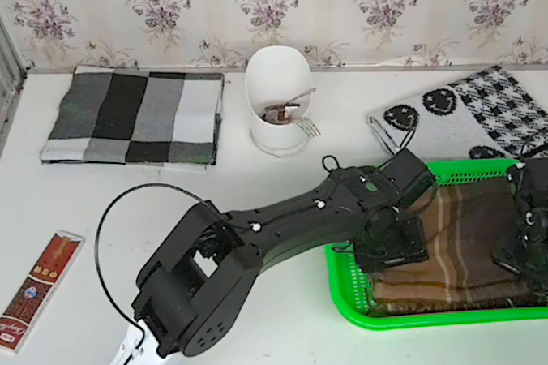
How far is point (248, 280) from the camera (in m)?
0.54
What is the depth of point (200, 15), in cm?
116.9
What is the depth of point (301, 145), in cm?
110.3
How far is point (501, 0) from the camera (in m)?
1.17
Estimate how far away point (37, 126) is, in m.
1.14
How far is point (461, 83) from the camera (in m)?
1.14
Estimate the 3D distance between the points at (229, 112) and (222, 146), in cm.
8.8
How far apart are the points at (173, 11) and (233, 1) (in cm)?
12.1
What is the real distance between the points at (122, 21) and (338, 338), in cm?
72.5
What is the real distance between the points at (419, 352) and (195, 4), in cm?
73.7
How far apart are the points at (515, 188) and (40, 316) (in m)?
0.71
